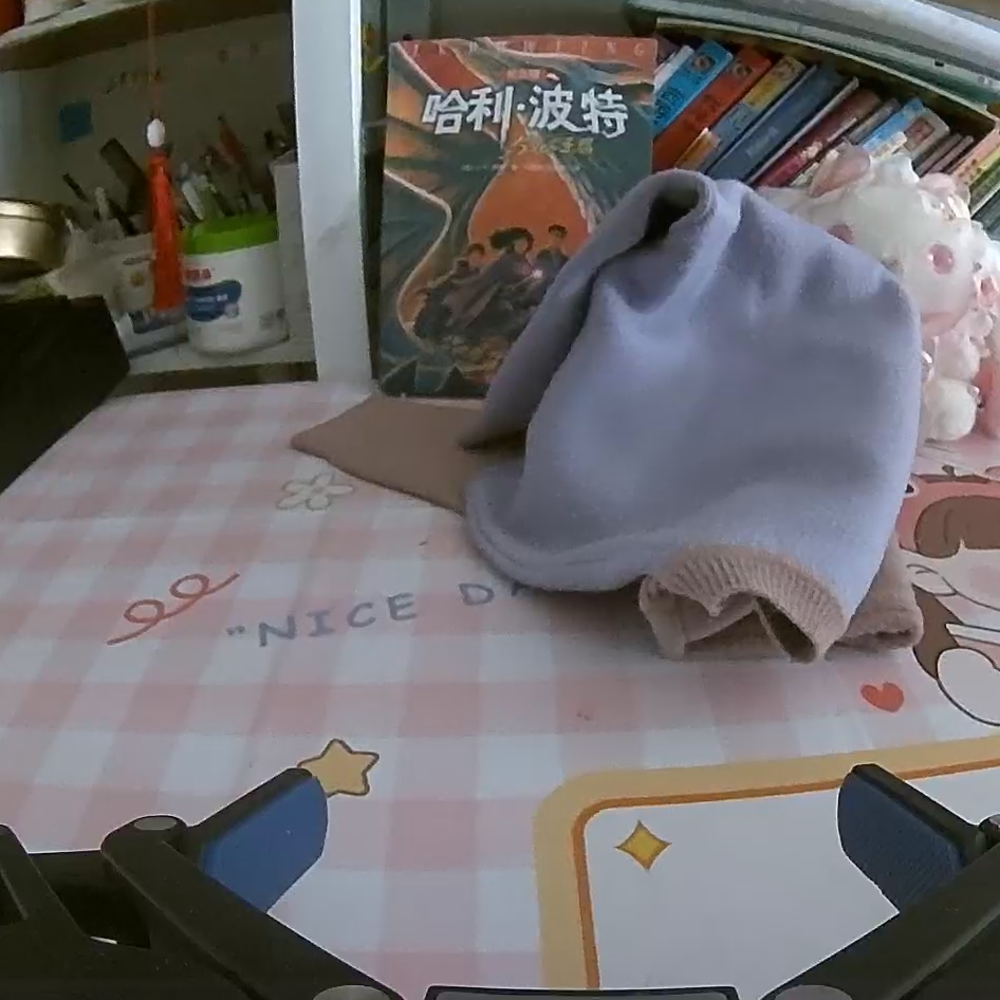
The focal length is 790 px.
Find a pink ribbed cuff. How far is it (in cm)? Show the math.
Location: (742, 599)
Endpoints: (639, 599), (840, 606)
Span in pixels = √((840 − 639)² + (606 − 599)²) = 201 px
Actual span ≈ 6.5 cm
Distance = focal length × actual span / span in pixels = 790 × 6.5 / 201 = 25.5 cm
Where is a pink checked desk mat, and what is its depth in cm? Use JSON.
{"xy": [161, 679], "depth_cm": 26.1}
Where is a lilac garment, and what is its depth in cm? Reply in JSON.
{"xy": [721, 404], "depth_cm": 32.9}
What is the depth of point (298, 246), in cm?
50.9
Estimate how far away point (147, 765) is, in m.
0.227
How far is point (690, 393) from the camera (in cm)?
33.1
